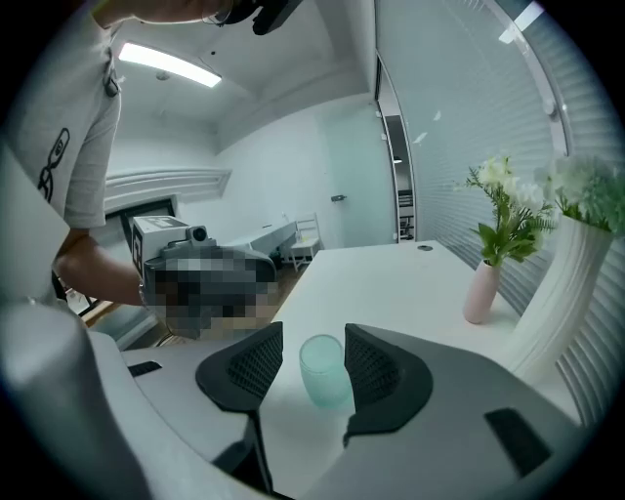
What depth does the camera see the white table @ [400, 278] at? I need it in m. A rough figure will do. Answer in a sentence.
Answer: It's roughly 0.4 meters from the lens.
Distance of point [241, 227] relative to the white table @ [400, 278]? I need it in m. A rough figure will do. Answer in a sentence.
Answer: I'd say 3.0 meters.
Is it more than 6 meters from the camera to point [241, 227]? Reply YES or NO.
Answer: NO
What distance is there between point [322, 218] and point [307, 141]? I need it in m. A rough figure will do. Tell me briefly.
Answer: About 1.2 meters.
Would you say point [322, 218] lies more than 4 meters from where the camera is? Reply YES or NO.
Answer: NO
